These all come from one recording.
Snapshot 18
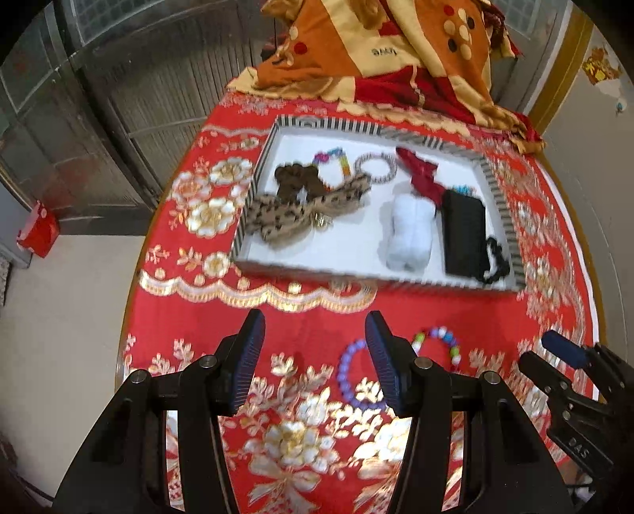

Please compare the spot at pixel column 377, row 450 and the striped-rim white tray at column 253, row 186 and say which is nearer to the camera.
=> spot at pixel column 377, row 450
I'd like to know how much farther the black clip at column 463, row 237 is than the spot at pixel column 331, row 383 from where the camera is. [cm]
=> 3.2
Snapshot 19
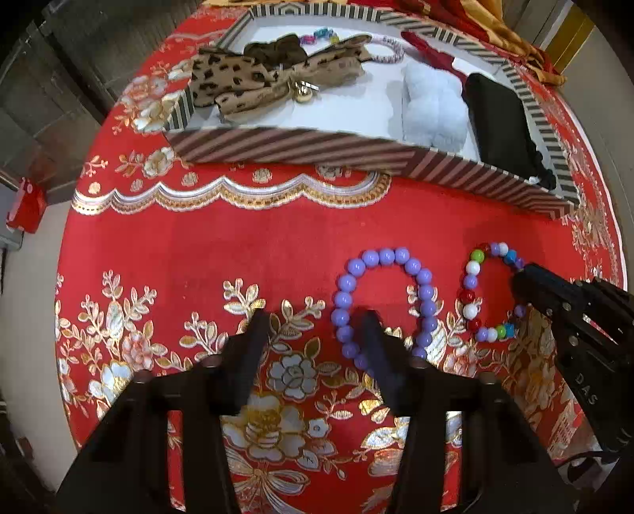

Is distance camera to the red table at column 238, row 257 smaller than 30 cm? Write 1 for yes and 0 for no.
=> 1
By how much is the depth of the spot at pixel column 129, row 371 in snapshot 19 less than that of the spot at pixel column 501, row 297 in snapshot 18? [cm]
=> 12.0
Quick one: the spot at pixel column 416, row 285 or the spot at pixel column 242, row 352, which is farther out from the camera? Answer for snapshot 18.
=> spot at pixel column 416, row 285
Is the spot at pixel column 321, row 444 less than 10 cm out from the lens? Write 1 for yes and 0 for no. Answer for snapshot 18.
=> 0
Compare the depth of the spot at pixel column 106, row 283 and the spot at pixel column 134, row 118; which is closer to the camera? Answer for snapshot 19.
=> spot at pixel column 106, row 283
